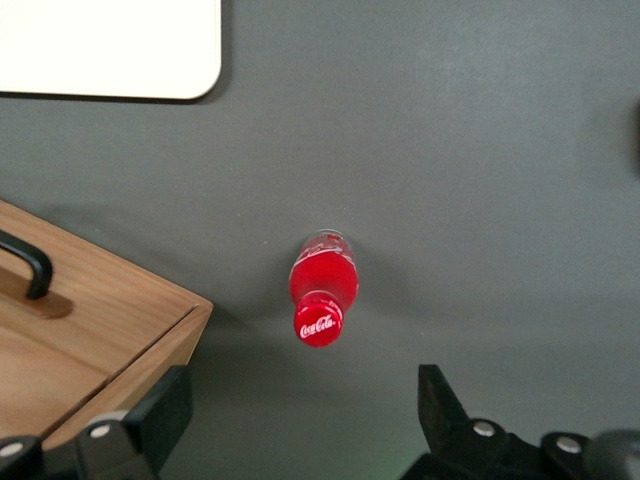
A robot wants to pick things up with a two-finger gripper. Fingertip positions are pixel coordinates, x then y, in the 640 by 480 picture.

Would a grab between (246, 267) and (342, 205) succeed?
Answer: No

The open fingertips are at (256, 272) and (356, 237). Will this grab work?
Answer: No

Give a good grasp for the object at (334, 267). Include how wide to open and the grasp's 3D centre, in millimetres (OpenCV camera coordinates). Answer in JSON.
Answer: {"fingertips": [[268, 295], [369, 312]], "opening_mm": 64, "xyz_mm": [-4, 40, 242]}

